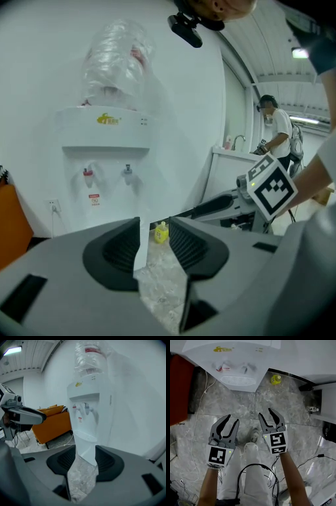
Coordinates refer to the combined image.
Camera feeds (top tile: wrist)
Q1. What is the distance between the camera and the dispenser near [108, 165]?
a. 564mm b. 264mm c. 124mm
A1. b. 264mm

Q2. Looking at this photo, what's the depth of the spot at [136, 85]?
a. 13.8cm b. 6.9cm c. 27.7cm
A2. c. 27.7cm

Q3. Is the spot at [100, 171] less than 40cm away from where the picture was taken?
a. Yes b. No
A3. a. Yes

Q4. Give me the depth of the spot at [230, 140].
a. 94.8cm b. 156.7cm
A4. a. 94.8cm

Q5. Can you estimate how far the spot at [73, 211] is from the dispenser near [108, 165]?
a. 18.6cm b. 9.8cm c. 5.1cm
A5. a. 18.6cm

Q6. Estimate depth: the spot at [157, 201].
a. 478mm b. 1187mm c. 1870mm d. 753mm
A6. d. 753mm

